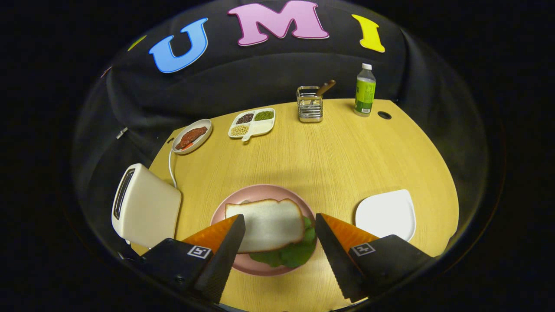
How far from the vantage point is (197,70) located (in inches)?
15.93

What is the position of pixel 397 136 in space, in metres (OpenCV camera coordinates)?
(0.363, -0.092, 0.328)

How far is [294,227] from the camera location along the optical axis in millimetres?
201

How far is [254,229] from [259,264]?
0.075m

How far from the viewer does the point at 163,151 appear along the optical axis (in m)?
0.521

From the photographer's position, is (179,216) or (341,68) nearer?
(179,216)

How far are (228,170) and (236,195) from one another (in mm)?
112

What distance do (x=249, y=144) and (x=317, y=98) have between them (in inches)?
9.77

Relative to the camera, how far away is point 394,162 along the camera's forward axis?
0.899ft

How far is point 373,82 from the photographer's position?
29.3cm

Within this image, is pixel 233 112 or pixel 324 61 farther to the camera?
pixel 233 112

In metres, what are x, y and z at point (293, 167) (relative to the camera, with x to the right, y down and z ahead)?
(0.028, 0.015, 0.321)

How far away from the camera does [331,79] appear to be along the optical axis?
19.69 inches

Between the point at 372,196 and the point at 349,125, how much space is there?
0.265 m

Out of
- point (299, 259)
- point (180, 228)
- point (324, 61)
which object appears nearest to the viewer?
point (299, 259)

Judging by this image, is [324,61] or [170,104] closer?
[324,61]

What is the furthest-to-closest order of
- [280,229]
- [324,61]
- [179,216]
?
[324,61]
[179,216]
[280,229]

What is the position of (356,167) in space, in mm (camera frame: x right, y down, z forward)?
(168, 16, 290)

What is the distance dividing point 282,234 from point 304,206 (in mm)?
65

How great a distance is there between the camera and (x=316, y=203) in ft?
0.830

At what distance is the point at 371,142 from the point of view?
0.331m

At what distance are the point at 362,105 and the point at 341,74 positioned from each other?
9.99 inches

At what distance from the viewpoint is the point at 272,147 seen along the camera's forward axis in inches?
14.97
